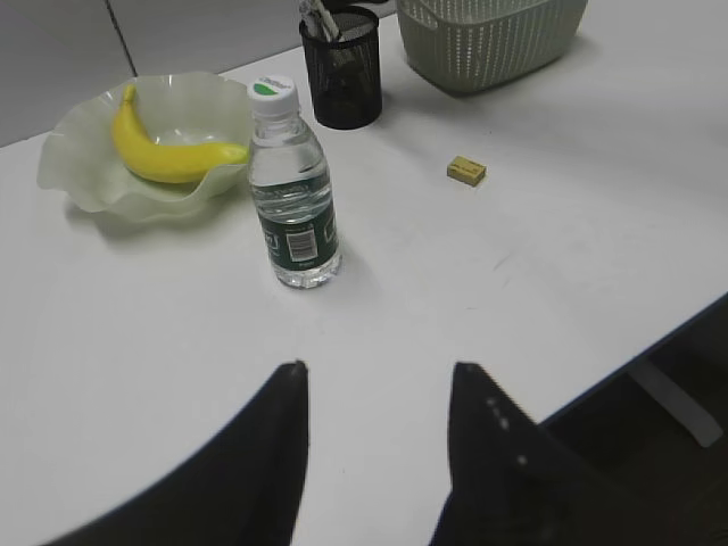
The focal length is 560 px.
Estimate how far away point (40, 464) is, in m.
0.366
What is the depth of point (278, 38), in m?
0.713
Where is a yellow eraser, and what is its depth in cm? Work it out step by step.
Position in the image: (463, 170)
Edge pixels: (450, 164), (482, 177)
Size in pixels = √((482 - 450)² + (177 - 164)²) = 35 px
Actual size ≈ 3.4 cm
Depth = focal length · actual size / size in pixels = 560 · 3.4 / 35 = 54.4 cm
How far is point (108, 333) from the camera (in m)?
0.435
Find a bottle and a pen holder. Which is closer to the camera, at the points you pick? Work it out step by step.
Bottle: pixel (289, 181), depth ≈ 37.0 cm
Pen holder: pixel (345, 80), depth ≈ 56.3 cm
Compare the depths: 37.0 < 56.3
Closer to the camera: bottle
